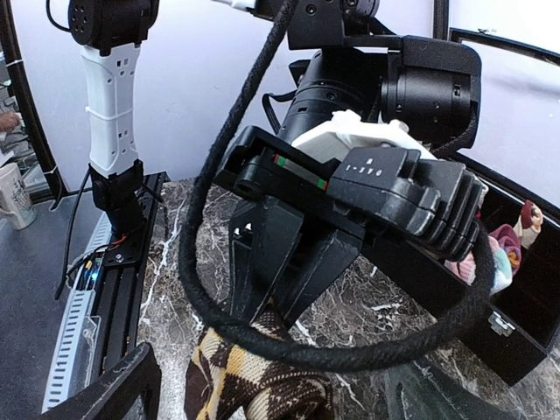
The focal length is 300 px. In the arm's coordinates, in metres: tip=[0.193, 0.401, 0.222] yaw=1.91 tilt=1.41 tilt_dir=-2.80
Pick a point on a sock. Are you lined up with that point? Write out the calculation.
Sock: at (255, 388)
Going straight down, the gripper lands at: (275, 378)
Error right in the image ≈ -0.009 m
Error up in the image ≈ -0.003 m
Image right, in the arm's axes = (cos(yaw), sin(yaw)) = (cos(1.91), sin(1.91)) = (-0.333, 0.943)
Image up, in the arm's axes = (-sin(yaw), cos(yaw)) = (-0.943, -0.333)
Move = error right × image right + error up × image up = -0.009 × (-0.333, 0.943) + (-0.003) × (-0.943, -0.333) = (0.006, -0.007) m
New position = tip + move = (0.193, 0.401) + (0.006, -0.007) = (0.199, 0.394) m
Distance to move = √(0.006² + (-0.007)²) = 0.009 m
Lined up (within 0.02 m)? 0.009 < 0.02, so yes
